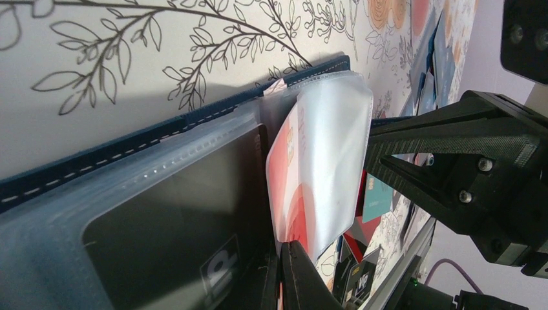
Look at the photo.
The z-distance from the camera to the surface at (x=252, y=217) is 4.0 in.
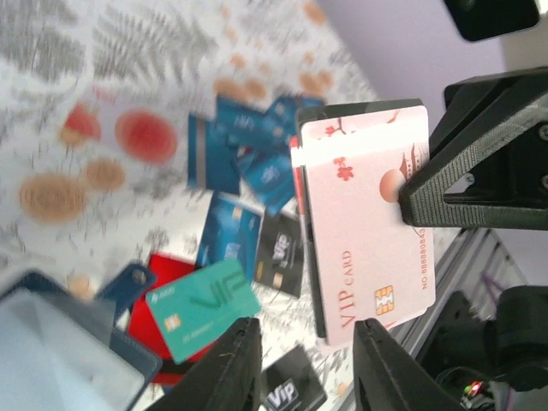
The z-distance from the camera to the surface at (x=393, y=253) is 5.5 in.
